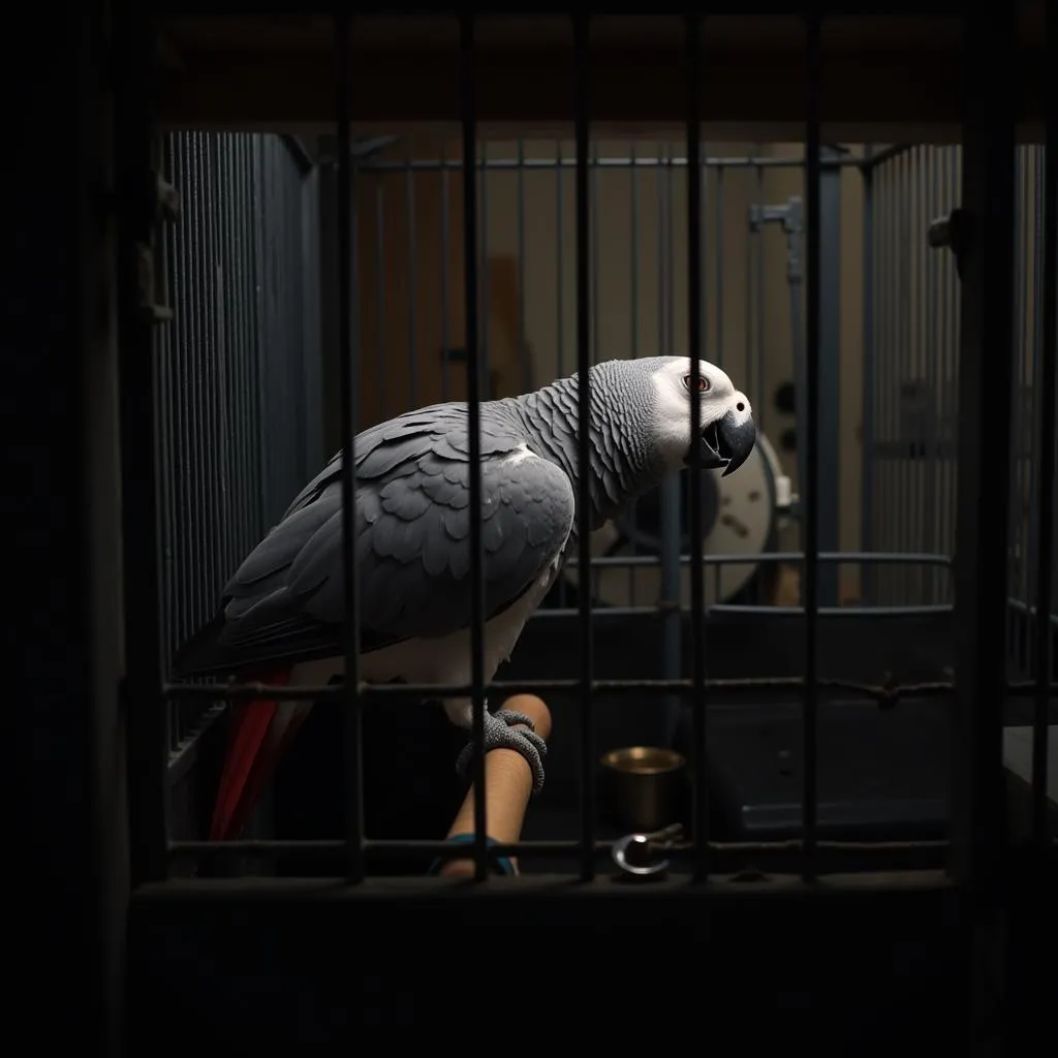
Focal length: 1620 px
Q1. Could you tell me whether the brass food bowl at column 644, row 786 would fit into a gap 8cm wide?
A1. yes

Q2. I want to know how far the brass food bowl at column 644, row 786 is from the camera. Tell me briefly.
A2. The brass food bowl at column 644, row 786 lies at roughly 781mm from the camera.

